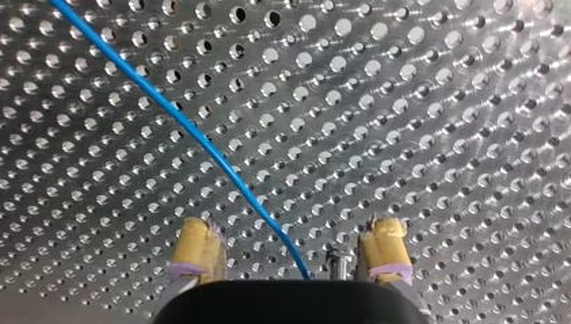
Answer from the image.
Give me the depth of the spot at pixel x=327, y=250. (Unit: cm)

29.5 centimetres.

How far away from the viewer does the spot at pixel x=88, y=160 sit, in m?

0.292 metres.

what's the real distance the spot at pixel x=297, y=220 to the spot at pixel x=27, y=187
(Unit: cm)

20.7 centimetres.

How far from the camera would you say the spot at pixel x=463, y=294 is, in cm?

29.4 centimetres.

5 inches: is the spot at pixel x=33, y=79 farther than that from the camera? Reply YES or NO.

YES.

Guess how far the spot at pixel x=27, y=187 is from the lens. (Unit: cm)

31.2 centimetres.

